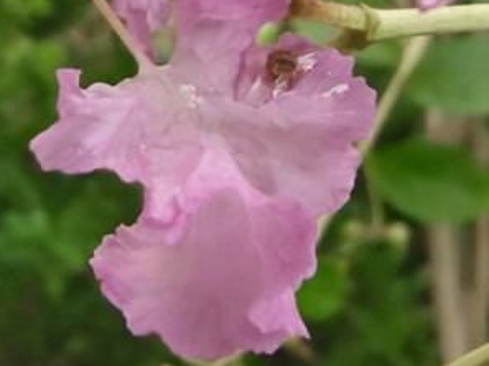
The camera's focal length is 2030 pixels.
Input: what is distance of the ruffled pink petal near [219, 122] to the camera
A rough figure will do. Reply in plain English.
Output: Estimated at 15 cm.
